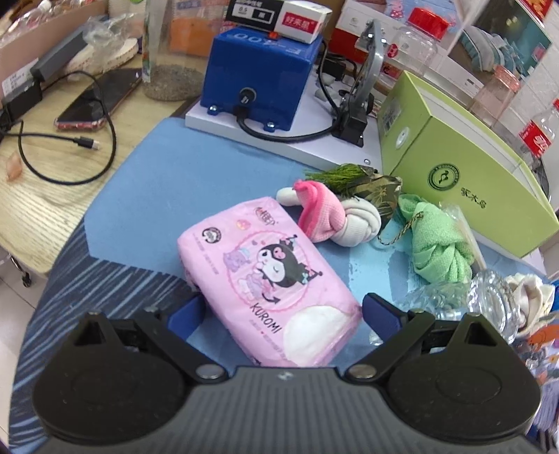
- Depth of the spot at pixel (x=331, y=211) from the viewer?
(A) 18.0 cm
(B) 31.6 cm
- A
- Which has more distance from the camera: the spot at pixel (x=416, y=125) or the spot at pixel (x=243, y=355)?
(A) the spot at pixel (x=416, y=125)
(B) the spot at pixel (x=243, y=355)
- A
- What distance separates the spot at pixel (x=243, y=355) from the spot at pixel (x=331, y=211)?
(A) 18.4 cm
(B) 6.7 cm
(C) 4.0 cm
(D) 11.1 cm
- D
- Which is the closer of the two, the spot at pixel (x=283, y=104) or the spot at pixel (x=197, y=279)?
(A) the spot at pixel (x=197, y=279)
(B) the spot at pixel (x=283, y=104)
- A
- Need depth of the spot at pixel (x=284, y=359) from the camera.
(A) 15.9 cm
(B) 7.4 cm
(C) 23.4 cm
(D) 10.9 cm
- D
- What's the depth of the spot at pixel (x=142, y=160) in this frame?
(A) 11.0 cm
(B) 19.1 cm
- B
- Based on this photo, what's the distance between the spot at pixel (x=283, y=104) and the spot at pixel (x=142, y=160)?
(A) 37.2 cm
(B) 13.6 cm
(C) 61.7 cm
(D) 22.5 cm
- B
